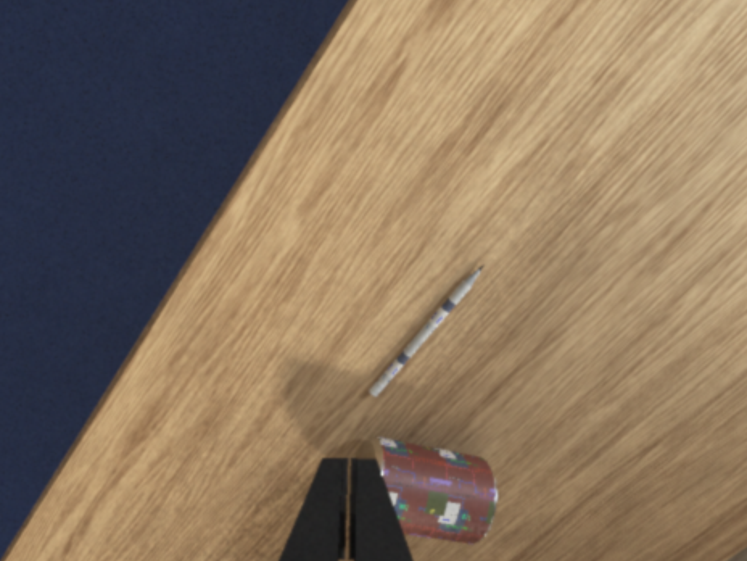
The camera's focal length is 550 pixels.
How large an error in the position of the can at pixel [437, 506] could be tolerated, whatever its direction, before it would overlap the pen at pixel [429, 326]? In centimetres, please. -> approx. 3.6 cm
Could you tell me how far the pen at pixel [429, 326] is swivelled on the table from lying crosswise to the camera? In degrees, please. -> approx. 54 degrees
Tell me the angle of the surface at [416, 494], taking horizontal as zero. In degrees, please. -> approx. 39 degrees
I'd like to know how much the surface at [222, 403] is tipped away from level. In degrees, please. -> approx. 0 degrees
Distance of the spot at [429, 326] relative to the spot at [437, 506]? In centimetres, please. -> approx. 14.4 cm
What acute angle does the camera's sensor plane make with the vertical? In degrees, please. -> approx. 62 degrees
